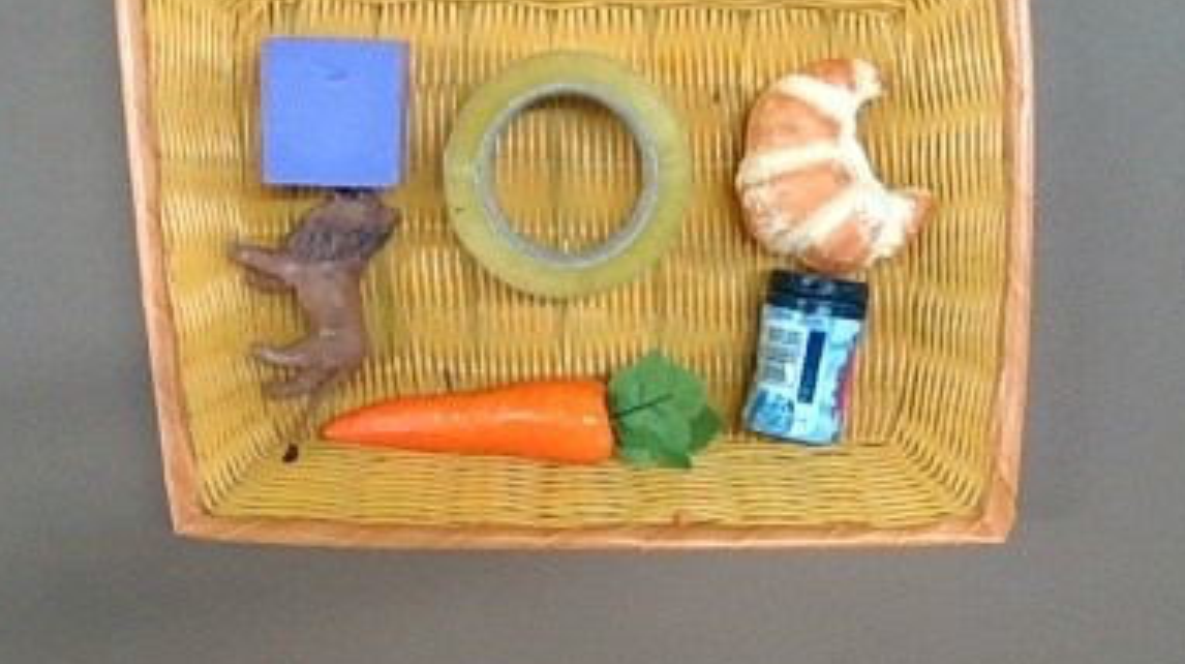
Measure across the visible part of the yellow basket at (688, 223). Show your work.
True size ≈ 39.7 cm
Edge pixels: (138, 223), (1031, 223)
Size in the image = 1031 − 138 = 893 px
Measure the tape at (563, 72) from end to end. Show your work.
True size ≈ 11.4 cm
Edge pixels: (445, 173), (690, 173)
Size in the image = 690 − 445 = 245 px
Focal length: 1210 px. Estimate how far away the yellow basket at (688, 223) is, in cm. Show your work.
Distance from the camera = focal length × true size ÷ size in the image = 1210 × 39.7 ÷ 893 = 53.8 cm
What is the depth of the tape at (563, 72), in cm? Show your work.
Distance from the camera = focal length × true size ÷ size in the image = 1210 × 11.4 ÷ 245 = 56.3 cm
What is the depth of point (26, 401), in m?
0.61
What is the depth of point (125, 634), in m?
0.63
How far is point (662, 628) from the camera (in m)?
0.63
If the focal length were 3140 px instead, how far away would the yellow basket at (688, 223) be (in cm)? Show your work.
Distance from the camera = focal length × true size ÷ size in the image = 3140 × 39.7 ÷ 893 = 139.6 cm
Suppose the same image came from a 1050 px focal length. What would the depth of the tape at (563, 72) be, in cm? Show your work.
Distance from the camera = focal length × true size ÷ size in the image = 1050 × 11.4 ÷ 245 = 48.9 cm
